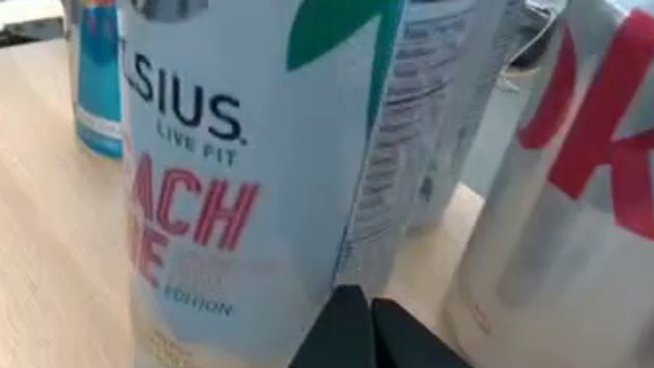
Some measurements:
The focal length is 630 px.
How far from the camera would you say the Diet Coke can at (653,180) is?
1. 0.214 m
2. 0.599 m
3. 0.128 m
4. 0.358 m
3. 0.128 m
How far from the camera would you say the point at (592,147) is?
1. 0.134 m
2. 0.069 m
1. 0.134 m
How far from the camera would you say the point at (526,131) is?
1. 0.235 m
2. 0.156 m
2. 0.156 m
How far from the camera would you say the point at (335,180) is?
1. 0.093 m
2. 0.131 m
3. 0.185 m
1. 0.093 m
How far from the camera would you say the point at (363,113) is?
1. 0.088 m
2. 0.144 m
1. 0.088 m
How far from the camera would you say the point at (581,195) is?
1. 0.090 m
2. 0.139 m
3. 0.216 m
2. 0.139 m
